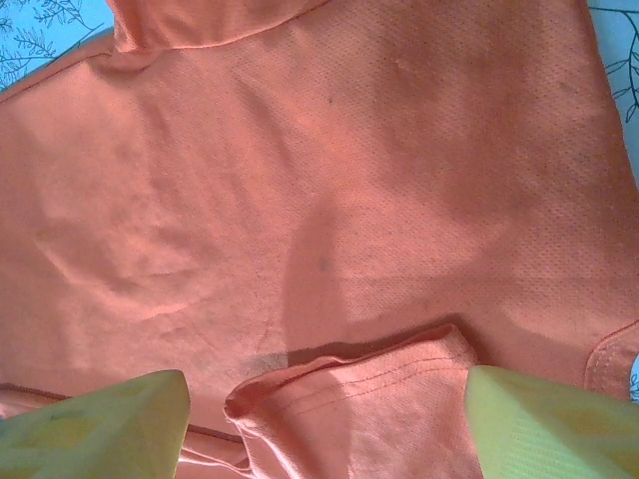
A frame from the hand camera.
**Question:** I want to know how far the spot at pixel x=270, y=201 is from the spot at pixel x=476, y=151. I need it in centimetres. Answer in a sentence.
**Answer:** My estimate is 9.6 cm.

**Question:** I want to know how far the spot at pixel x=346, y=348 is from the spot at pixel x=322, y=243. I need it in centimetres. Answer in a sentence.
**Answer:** My estimate is 5.5 cm.

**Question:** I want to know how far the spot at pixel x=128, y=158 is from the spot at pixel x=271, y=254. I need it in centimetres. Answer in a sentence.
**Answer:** My estimate is 10.8 cm.

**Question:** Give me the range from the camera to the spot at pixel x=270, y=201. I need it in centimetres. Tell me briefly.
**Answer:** Somewhere near 19.0 cm.

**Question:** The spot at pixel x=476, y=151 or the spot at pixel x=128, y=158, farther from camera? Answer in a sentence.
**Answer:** The spot at pixel x=128, y=158 is more distant.

